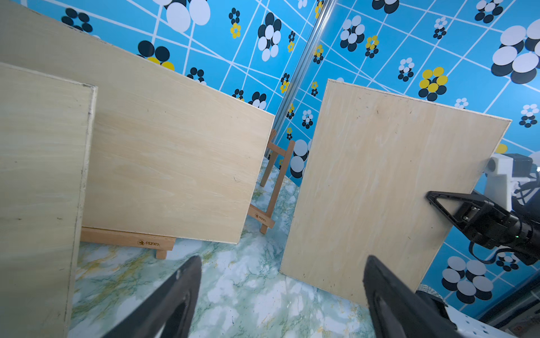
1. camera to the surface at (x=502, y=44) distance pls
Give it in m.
0.549 metres
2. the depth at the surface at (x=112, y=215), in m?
0.368 metres
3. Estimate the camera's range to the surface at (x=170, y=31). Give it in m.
0.452 metres
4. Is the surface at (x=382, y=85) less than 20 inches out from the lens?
no
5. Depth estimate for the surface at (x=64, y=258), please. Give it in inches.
8.6 inches
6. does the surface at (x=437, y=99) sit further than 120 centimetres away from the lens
no
